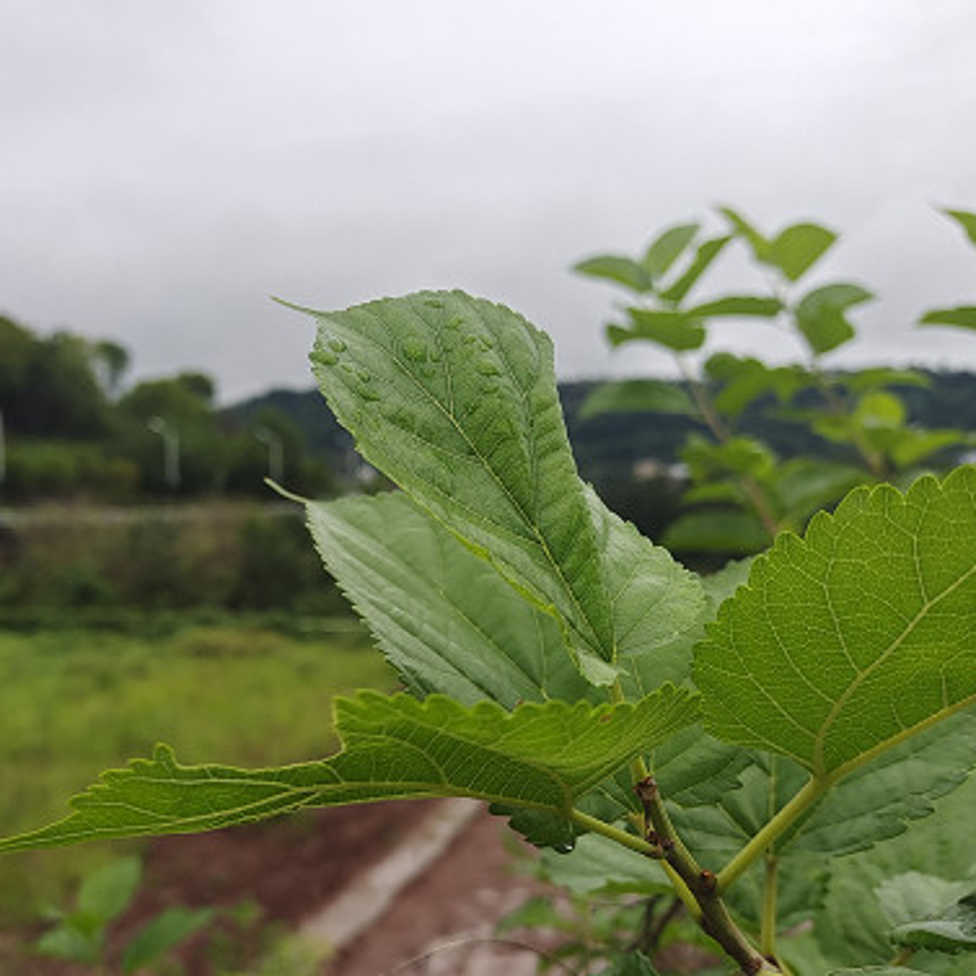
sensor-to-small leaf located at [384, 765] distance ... 7.7 inches.
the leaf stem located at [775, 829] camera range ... 8.8 inches.
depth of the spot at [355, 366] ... 8.5 inches.
